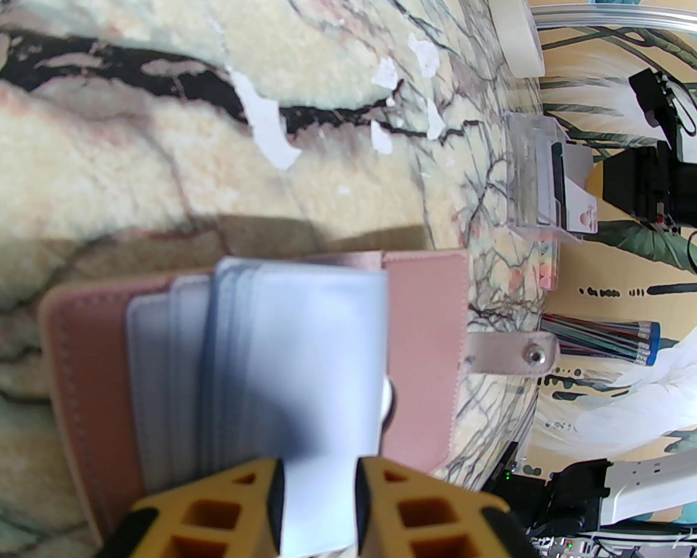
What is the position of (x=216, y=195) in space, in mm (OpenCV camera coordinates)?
(-30, -19, 85)

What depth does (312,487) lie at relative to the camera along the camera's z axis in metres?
0.098

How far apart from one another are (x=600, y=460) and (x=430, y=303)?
379 mm

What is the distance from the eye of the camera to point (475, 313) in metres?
0.247

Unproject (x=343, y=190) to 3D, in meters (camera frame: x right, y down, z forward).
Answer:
(-0.001, -0.028, 0.124)

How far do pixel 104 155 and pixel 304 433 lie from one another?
7.7 centimetres

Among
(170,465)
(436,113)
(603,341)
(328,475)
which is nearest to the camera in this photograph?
(170,465)

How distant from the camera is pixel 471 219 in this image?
0.748 feet

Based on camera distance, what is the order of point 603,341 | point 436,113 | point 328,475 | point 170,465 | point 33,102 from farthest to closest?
point 603,341 → point 436,113 → point 328,475 → point 170,465 → point 33,102

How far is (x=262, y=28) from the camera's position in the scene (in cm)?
9.0

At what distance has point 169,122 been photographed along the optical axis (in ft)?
0.239

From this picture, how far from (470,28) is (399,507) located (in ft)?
0.983

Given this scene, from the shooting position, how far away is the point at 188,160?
0.257 ft

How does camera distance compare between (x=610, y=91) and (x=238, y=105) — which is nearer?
(x=238, y=105)

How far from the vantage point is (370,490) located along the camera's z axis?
0.233 ft

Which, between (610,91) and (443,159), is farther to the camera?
(610,91)

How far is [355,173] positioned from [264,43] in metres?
0.053

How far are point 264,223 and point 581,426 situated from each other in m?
0.747

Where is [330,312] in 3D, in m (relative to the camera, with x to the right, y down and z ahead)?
(-0.004, 0.008, 0.092)

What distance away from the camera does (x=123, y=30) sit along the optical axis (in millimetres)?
59

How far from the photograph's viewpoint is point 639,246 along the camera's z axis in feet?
1.785

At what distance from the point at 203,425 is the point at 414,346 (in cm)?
8.4

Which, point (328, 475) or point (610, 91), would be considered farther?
point (610, 91)
